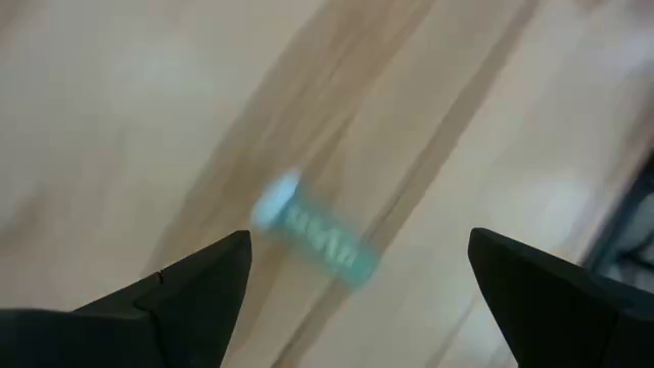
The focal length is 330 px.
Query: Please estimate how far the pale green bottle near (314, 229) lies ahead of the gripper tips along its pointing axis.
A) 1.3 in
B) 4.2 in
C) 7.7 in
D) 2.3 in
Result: D
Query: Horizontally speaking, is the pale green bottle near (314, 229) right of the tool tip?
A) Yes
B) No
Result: B
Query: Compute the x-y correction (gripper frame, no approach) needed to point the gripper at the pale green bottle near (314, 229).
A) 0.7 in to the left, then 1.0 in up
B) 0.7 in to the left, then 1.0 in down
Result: B
